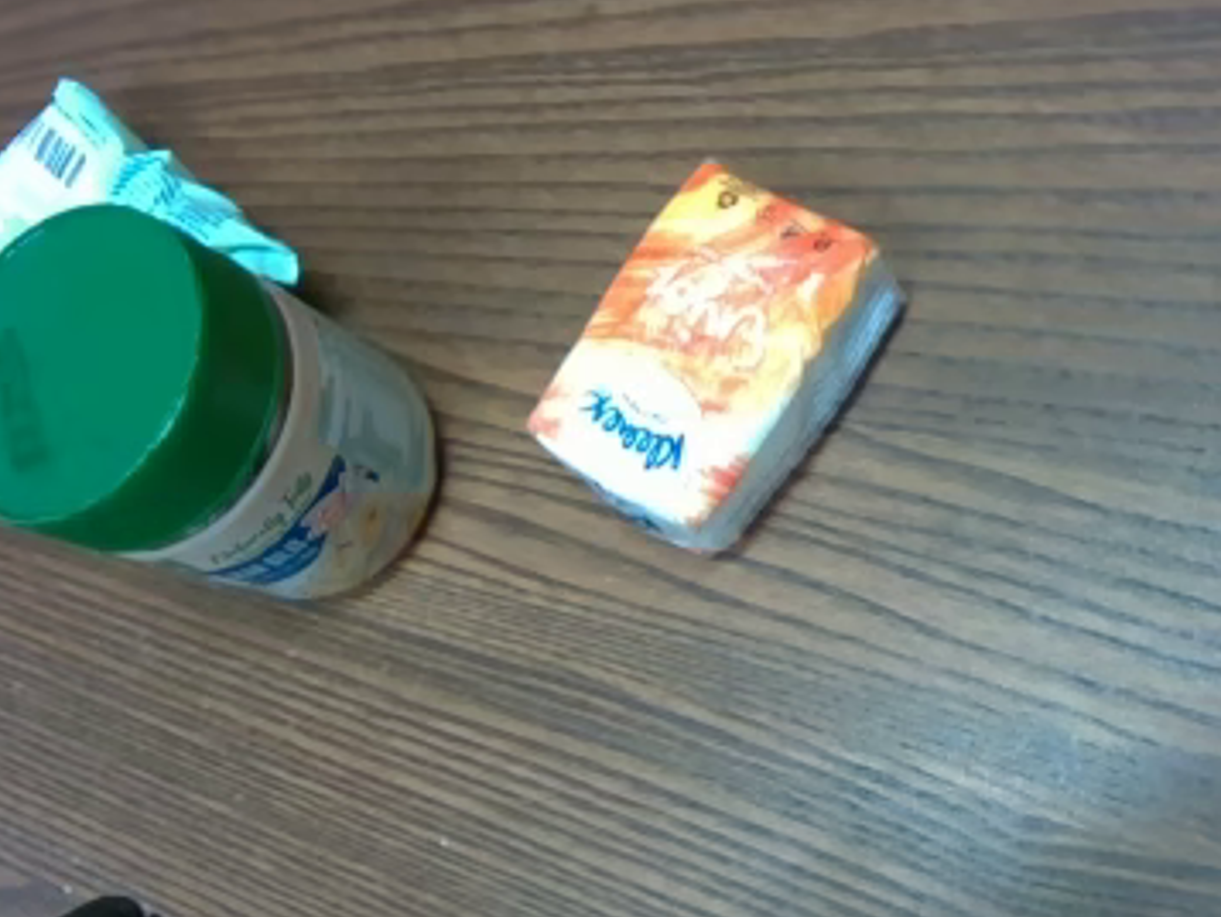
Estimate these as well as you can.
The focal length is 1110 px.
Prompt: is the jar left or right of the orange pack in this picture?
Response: left

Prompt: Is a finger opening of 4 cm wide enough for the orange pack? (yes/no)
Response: no

